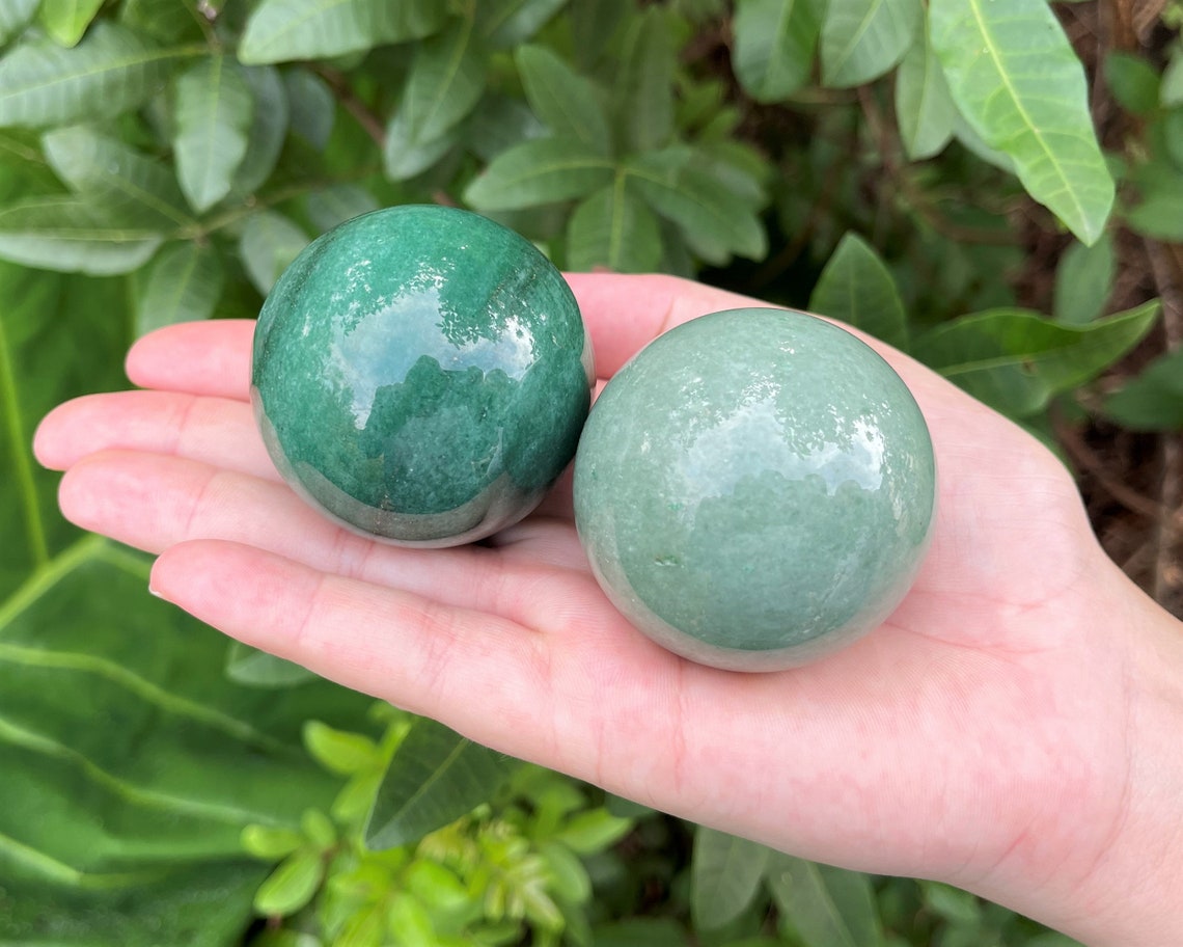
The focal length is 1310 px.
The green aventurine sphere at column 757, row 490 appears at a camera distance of 7 in.
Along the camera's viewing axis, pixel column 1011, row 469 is 9 in out.
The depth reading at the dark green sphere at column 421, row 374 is 8 in.
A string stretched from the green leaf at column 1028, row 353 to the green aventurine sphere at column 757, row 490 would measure 3 in.
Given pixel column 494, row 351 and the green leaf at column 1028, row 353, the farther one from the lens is the green leaf at column 1028, row 353.
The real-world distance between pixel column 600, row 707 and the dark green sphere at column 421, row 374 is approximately 2 in.
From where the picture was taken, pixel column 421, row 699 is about 8 in away.
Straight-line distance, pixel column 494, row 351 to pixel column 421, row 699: 2 in.
